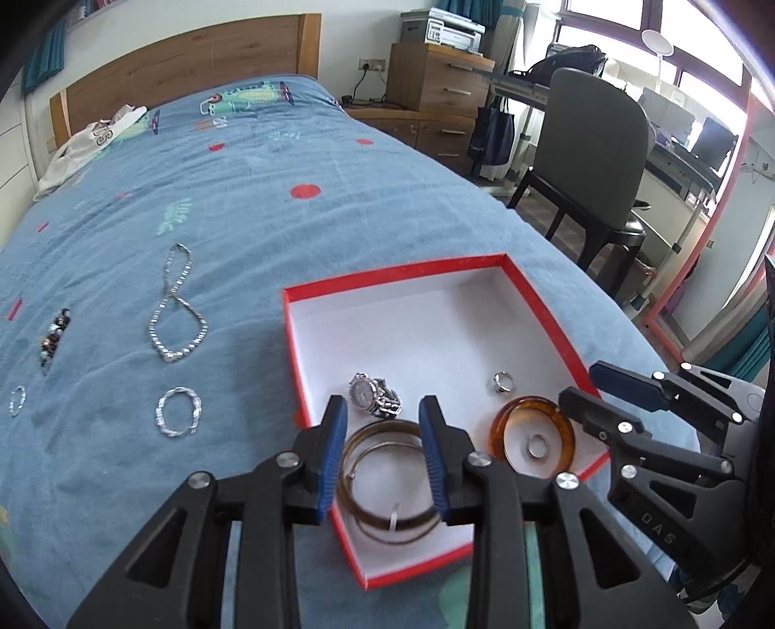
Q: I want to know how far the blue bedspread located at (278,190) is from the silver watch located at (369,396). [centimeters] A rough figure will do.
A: That's roughly 34 centimeters.
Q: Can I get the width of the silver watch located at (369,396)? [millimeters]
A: Around 26 millimeters, I'd say.
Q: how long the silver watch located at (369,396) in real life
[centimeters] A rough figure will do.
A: around 4 centimeters
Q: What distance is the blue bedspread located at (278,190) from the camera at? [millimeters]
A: Maybe 382 millimeters.
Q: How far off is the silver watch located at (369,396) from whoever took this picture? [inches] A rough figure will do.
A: Its depth is about 8 inches.
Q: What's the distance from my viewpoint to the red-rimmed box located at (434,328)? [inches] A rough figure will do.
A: The depth is 10 inches.
